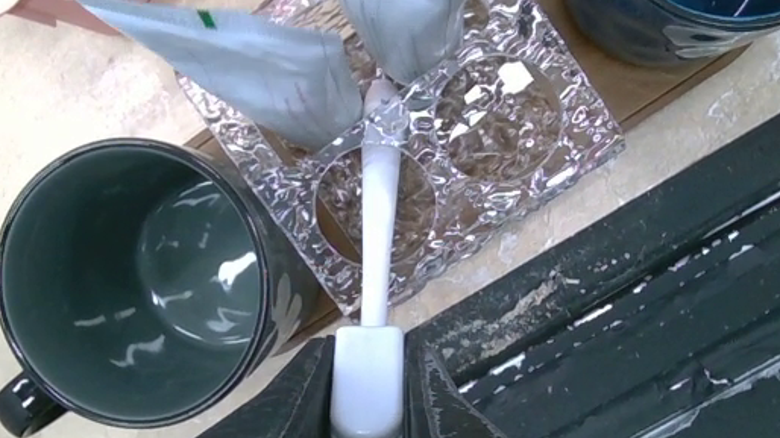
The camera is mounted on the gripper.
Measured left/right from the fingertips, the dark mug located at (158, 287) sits 10.0 cm left.
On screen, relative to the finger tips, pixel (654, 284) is higher.
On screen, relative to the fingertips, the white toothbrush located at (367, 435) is lower.
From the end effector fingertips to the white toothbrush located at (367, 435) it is 3.3 cm.
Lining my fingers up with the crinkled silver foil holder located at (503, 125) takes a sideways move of 3.6 cm right.
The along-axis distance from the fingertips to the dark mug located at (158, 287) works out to 9.6 cm.
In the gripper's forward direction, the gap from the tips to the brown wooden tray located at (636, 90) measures 14.6 cm.
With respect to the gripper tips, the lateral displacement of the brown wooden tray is 10.1 cm right.
